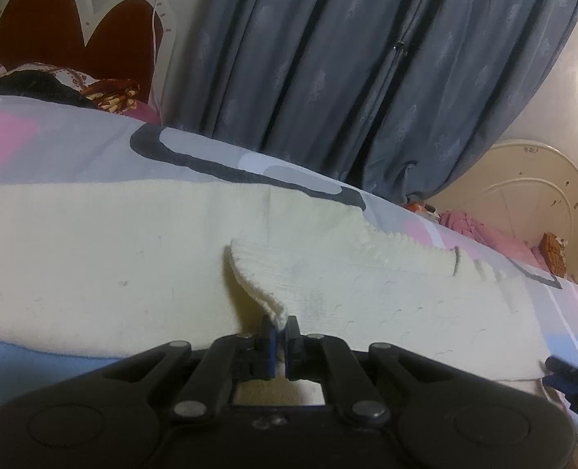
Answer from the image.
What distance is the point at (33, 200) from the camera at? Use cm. 14.9 centimeters
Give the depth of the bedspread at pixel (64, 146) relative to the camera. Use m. 0.204 meters
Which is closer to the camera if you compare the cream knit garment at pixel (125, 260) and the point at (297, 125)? The cream knit garment at pixel (125, 260)
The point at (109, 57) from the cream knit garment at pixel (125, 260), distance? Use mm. 1146 millimeters
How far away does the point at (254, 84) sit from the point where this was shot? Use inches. 37.7 inches
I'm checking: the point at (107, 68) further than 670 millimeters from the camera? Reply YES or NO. YES
